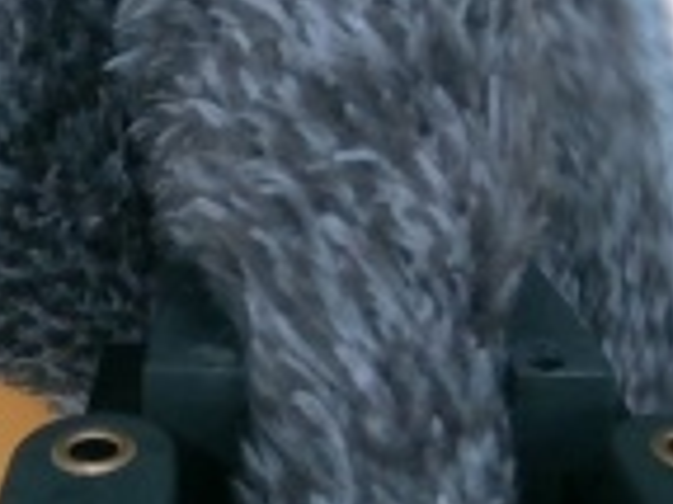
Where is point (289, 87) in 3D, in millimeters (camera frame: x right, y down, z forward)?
(-4, -13, 80)

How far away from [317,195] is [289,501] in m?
0.023

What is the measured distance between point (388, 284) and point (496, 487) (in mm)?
17

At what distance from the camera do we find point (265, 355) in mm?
78

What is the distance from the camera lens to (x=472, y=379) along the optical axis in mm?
78

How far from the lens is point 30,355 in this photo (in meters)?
0.094

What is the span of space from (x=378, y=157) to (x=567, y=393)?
2.3cm

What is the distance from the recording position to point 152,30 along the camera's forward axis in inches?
3.29

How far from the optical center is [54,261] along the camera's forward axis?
9.1cm

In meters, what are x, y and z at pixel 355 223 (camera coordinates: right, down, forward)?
(0.001, -0.002, 0.078)

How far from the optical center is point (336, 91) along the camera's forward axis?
0.079 meters

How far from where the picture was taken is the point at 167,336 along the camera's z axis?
0.265 feet

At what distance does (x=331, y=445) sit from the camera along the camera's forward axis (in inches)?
3.00

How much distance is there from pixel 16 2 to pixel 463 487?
0.175 feet

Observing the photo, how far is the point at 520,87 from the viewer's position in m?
0.082

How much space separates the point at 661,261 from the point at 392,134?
33 mm

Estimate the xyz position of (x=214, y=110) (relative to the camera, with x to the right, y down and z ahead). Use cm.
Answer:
(-1.0, -1.1, 8.2)
